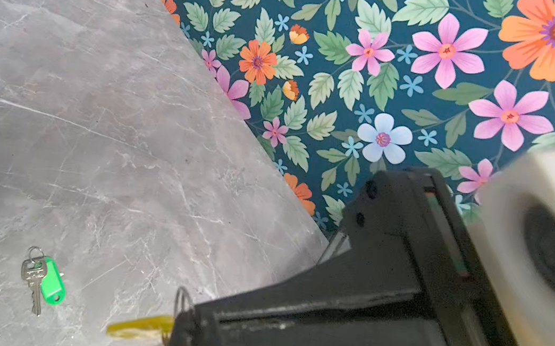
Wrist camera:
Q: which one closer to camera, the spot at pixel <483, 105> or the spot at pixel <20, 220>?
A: The spot at pixel <20, 220>.
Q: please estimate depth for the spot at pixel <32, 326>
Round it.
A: 13 in.
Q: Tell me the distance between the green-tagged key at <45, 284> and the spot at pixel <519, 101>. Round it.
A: 26 in.
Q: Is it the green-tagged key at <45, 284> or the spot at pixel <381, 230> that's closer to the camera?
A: The spot at pixel <381, 230>.
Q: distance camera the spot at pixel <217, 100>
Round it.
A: 27 in.
